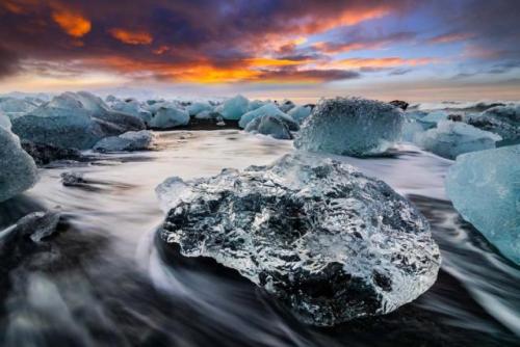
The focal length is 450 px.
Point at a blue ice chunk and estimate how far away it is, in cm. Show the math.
Pixel: (351, 127)
Opposite edges: (296, 135), (403, 122)
Apparent span = √((403 - 296)² + (135 - 122)²) = 108 px
Physical span ≈ 108.0 cm
Distance from the camera = focal length × physical span / apparent span = 450 × 108.0 / 108 = 450.0 cm
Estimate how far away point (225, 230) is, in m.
2.083
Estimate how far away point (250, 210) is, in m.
2.122
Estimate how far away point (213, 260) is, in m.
2.073
